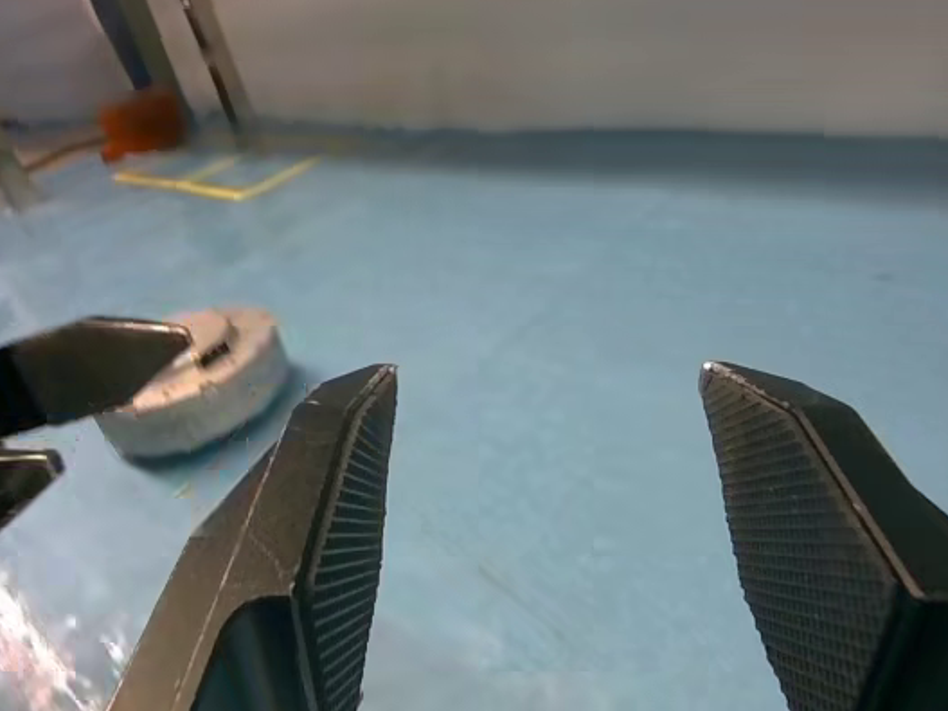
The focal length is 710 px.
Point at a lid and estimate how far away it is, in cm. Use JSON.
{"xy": [213, 351], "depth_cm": 35.1}
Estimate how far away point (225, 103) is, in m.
0.976
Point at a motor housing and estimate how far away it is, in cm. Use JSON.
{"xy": [198, 389], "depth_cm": 33.1}
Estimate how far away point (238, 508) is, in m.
0.070
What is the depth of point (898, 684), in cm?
6.3
